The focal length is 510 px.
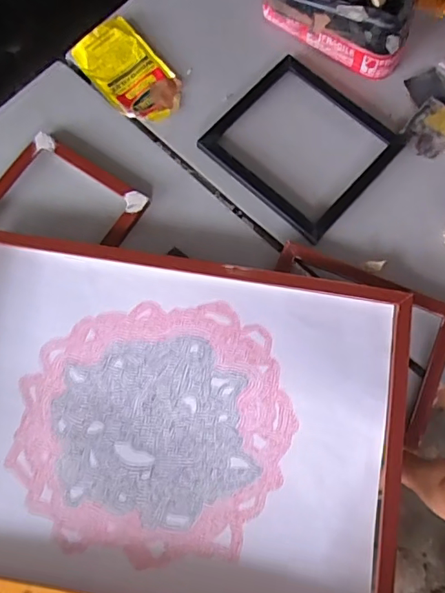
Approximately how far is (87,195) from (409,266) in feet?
1.409

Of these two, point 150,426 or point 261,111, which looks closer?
point 150,426

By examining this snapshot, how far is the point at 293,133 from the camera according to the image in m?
0.679

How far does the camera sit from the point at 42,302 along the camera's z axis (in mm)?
639

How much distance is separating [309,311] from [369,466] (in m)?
0.187

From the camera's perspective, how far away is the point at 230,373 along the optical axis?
0.606 metres

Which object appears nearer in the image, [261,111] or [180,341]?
[180,341]

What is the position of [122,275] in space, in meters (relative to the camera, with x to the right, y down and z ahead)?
(-0.124, -0.027, 0.630)

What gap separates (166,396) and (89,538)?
16.9cm

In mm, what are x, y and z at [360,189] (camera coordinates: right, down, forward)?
(182, -142, 654)

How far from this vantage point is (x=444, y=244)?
25.29 inches

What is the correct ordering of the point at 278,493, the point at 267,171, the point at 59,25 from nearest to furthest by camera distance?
the point at 278,493
the point at 267,171
the point at 59,25

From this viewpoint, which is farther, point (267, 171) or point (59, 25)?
point (59, 25)

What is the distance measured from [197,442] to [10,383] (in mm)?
237

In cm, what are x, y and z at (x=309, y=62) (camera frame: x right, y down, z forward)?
(12.4, -33.5, 70.1)

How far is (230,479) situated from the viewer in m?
0.589

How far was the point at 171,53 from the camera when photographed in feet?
2.331

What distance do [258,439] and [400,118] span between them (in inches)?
18.62

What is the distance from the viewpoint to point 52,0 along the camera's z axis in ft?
4.498

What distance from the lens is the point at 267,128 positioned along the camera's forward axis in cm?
68.1

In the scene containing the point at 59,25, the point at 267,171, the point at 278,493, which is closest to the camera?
the point at 278,493

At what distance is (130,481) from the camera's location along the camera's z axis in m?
0.592

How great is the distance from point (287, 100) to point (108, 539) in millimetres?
589
